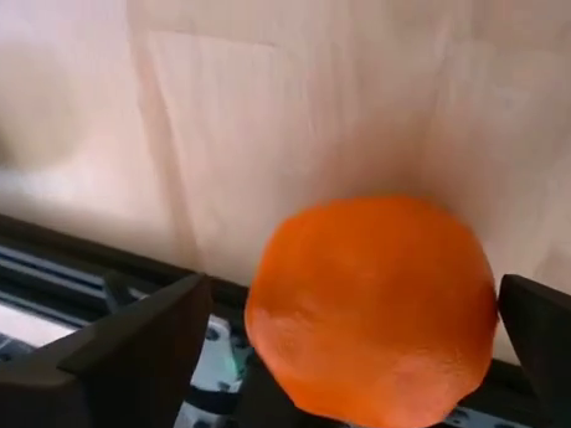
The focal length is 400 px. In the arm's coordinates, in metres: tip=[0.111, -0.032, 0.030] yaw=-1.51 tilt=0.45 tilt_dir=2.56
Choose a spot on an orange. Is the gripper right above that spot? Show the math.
Orange: pixel (370, 312)
Where the gripper would land: (354, 297)
Offset right in the image ≈ 0.005 m
Offset up in the image ≈ 0.007 m (measured parallel to the ground, though from here the point appears below the landing spot)
Image right, in the arm's axes = (cos(yaw), sin(yaw)) = (cos(-1.51), sin(-1.51)) = (0.061, -0.998)
Image up, in the arm's axes = (-sin(yaw), cos(yaw)) = (0.998, 0.061)
Move = offset right · image right + offset up · image up = 0.005 · (0.061, -0.998) + 0.007 · (0.998, 0.061) = (0.007, -0.005) m
Target = tip + move = (0.111, -0.032) + (0.007, -0.005) = (0.118, -0.037) m
Distance to move = √(0.007² + (-0.005)²) = 0.009 m
Lined up (within 0.02 m)? 0.009 < 0.02, so yes
